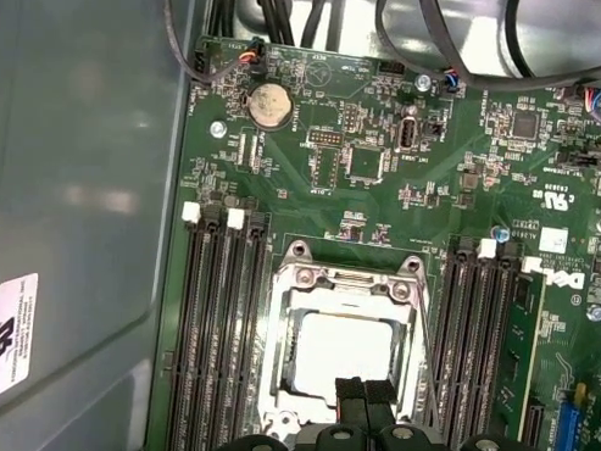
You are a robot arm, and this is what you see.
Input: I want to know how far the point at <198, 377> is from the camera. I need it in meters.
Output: About 0.239 meters.
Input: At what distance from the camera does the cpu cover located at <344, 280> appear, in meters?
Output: Approximately 0.229 meters.
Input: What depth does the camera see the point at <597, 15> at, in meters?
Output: 0.231 meters.
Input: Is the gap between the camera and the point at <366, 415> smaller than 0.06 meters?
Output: No.
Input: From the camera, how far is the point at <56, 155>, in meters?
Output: The point at <56, 155> sits about 0.139 meters away.
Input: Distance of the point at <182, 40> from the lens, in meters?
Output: About 0.219 meters from the camera.
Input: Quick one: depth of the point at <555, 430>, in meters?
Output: Looks like 0.232 meters.
